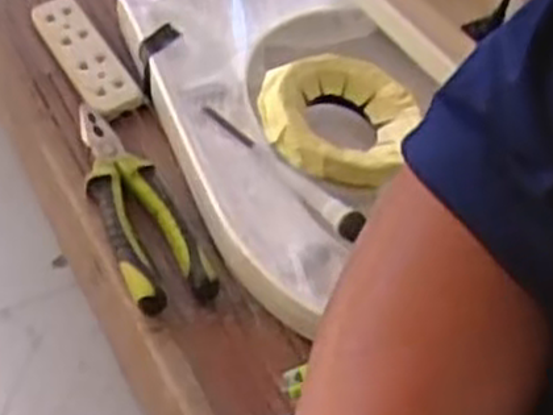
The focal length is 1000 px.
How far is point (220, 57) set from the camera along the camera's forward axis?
32.72 inches

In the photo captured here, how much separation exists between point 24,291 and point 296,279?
488 millimetres

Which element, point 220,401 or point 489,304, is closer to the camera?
point 489,304

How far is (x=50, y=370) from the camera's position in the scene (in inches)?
40.48

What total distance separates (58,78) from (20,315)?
13.02 inches

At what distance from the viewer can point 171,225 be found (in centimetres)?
74.5

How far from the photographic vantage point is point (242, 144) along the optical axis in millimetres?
774

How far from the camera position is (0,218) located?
119.1 centimetres

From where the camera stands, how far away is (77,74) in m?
0.847

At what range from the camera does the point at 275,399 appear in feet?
2.274

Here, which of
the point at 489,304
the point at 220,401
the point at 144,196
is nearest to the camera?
the point at 489,304

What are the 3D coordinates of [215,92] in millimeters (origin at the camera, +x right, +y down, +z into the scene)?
(-51, -94, 810)

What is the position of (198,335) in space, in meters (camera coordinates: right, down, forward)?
(-0.056, 0.089, 0.705)

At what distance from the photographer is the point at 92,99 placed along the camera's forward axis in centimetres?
83.5

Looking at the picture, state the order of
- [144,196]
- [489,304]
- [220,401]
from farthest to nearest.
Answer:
[144,196] → [220,401] → [489,304]

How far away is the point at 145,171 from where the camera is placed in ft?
2.532

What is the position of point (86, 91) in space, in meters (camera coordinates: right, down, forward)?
(-0.164, -0.100, 0.841)

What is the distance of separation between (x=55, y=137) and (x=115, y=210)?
97 mm

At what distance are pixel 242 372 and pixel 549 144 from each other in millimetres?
390

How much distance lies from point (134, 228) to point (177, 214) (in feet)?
0.120

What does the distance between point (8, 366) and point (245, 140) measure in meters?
0.415
